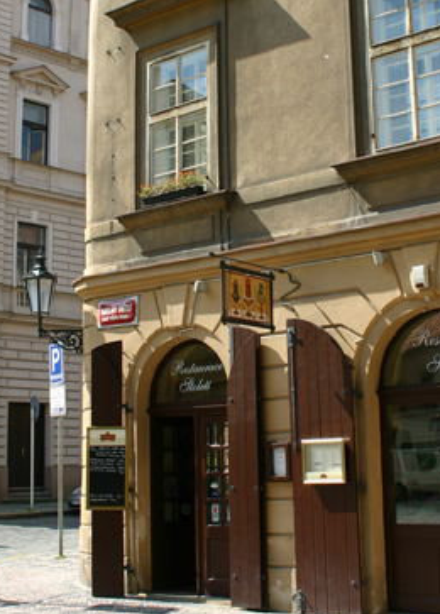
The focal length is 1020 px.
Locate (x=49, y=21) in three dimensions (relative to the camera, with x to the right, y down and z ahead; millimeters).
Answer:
(-6016, -10075, 35681)

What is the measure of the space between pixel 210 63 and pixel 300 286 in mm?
3330

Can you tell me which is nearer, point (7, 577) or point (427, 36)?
point (427, 36)

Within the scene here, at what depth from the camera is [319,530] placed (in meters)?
11.1

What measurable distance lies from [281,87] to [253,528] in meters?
5.13

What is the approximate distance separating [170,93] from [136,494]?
524 centimetres

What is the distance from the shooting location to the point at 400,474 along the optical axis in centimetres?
1094

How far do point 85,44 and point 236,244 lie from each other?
2597cm

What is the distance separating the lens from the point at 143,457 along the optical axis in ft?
44.0

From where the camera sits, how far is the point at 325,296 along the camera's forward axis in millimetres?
11442

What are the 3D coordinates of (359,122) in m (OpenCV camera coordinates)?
(1.56, -2.06, 11.27)

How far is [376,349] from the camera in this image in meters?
10.9

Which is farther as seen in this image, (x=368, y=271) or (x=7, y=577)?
(x=7, y=577)

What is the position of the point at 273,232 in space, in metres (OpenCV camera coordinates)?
(0.63, -0.88, 12.08)

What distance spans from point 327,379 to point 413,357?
962 millimetres

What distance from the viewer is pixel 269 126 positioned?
12260mm

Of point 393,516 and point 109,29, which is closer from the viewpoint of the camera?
point 393,516

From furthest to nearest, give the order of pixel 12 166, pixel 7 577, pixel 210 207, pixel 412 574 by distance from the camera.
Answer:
pixel 12 166, pixel 7 577, pixel 210 207, pixel 412 574

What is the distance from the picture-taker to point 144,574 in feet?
43.5

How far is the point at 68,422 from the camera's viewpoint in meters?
34.7

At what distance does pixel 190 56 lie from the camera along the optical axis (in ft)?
44.0

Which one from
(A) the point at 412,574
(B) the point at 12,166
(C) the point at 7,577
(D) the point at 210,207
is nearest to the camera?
(A) the point at 412,574

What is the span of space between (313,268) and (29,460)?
23244 millimetres
